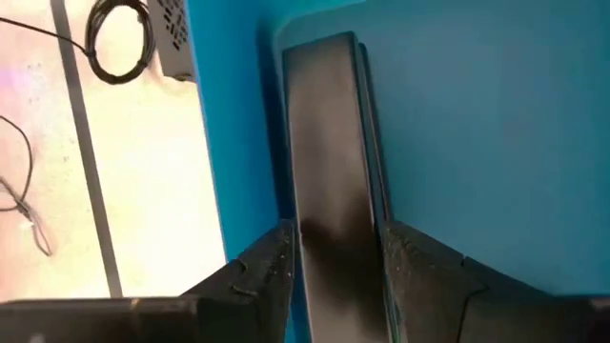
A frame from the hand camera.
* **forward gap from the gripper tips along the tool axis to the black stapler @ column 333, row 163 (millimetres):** 19
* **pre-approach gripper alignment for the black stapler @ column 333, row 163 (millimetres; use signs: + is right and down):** [+0, -18]
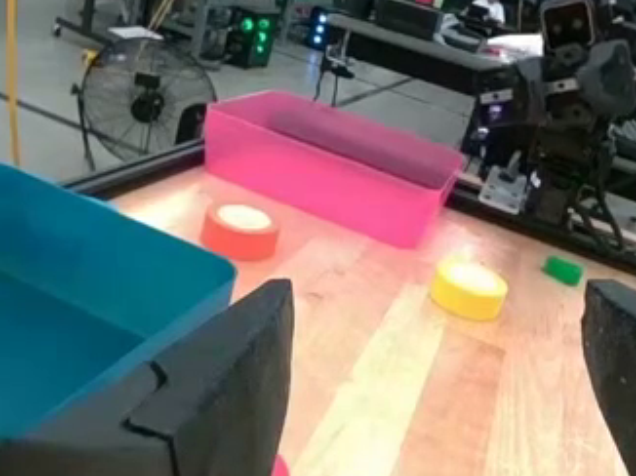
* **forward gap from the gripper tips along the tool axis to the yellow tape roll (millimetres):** 354
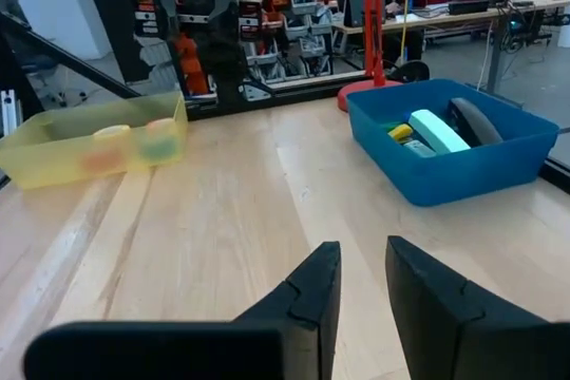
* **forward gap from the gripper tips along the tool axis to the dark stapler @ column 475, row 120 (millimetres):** 362
